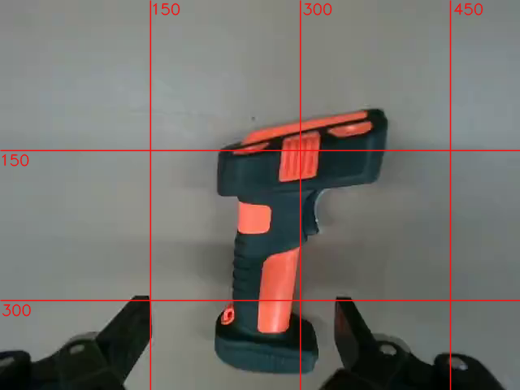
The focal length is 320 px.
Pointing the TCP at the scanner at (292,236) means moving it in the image up.
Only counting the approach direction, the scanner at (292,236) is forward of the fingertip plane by 2.1 in.
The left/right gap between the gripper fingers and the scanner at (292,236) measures 1.1 in right.
